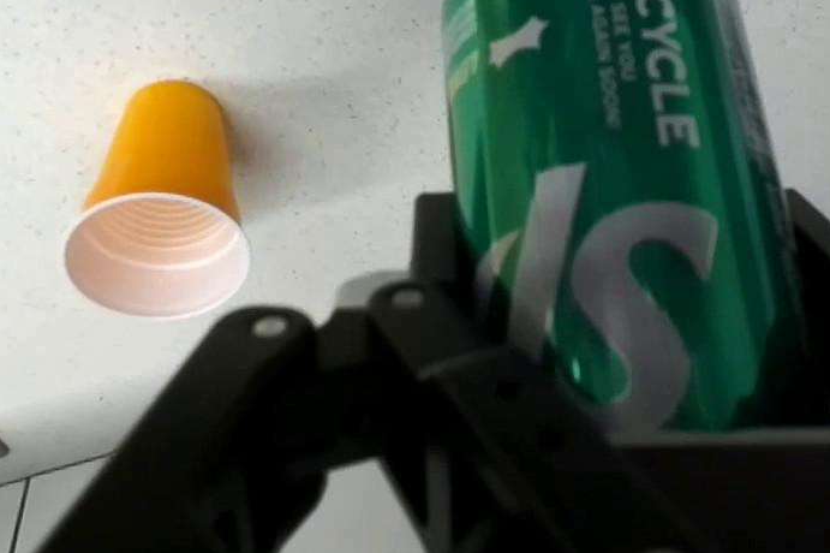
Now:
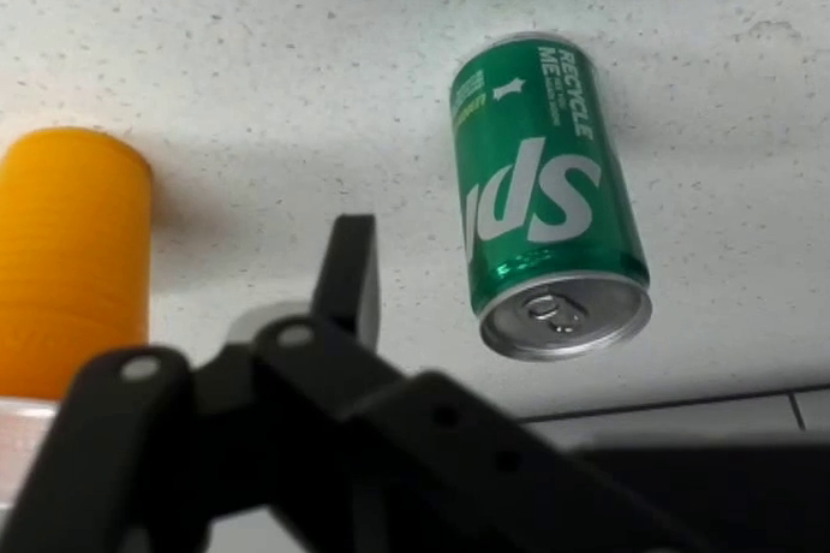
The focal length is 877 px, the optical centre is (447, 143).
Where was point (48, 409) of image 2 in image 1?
[183, 198]
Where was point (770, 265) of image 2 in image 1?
hidden
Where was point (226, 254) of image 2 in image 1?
[277, 183]
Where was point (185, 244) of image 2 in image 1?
[249, 177]
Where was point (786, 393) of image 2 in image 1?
hidden
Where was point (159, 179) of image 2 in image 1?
[228, 118]
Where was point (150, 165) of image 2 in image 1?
[222, 106]
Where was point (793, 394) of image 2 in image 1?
hidden
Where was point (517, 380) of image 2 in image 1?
hidden
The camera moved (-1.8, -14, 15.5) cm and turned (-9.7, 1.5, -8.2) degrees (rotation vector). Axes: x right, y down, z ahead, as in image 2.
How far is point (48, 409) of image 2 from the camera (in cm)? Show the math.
In image 1: (183, 198)
Lens distortion: small
Corrected for the turn = (183, 198) rotated by (9.7, -1.5, 8.2) degrees = (161, 9)
Shift in y = 9 - 409 = -400 px
Pixels from centre = 9 - 143 = -134 px
Depth = (focal length * move down - pixels from centre * move ahead) / shift = (877 * (-14) - (-134) * 15.5) / (-400) = (-12278 - (-2077)) / (-400) = -10201 / (-400) = 25.5 cm
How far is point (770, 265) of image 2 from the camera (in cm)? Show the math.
In image 1: hidden, so can't triangulate
Estimated depth: about 45.7 cm
